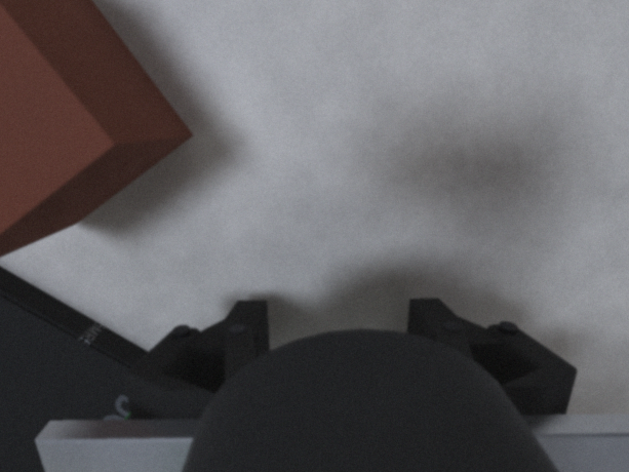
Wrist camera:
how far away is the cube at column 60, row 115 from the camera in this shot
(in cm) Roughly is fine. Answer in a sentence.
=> The image puts the cube at column 60, row 115 at a depth of 7 centimeters.
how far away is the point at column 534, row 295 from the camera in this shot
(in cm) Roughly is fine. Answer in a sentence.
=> The image puts the point at column 534, row 295 at a depth of 13 centimeters.
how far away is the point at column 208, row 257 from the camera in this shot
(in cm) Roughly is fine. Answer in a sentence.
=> The image puts the point at column 208, row 257 at a depth of 13 centimeters.
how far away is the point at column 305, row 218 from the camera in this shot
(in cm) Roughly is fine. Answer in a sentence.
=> The image puts the point at column 305, row 218 at a depth of 12 centimeters.
